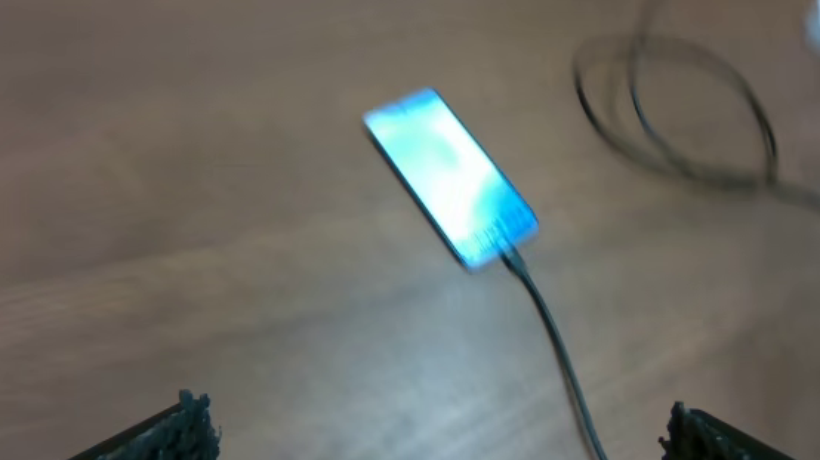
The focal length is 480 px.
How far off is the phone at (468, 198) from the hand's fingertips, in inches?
12.2 in
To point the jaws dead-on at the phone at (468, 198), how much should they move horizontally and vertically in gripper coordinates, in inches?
0.7 in right, 2.3 in down
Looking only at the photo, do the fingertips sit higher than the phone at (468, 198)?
no
